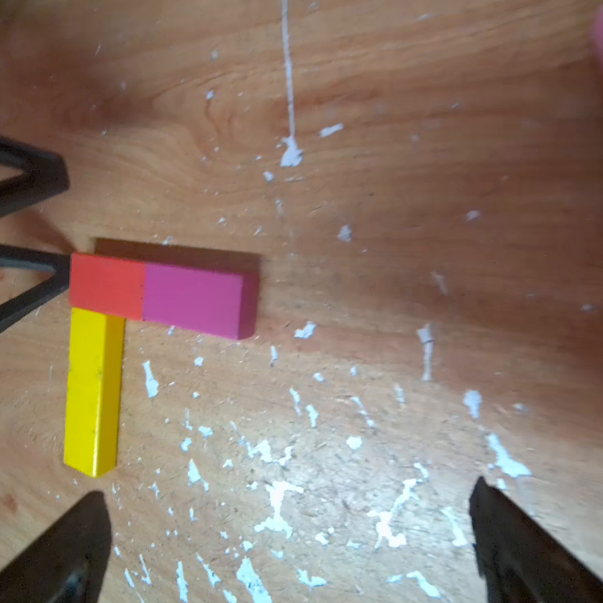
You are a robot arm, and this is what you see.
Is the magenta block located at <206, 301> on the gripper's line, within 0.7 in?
No

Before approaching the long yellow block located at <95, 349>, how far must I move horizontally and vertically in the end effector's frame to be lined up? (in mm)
Left by 115 mm; down by 38 mm

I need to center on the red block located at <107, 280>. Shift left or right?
Left

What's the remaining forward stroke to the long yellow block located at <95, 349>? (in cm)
~12.2 cm

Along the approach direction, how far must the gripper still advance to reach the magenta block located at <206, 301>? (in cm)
~10.0 cm

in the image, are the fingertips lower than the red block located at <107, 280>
Yes

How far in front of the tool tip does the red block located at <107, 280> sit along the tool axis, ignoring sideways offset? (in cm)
~13.1 cm

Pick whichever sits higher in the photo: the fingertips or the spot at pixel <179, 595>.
The fingertips

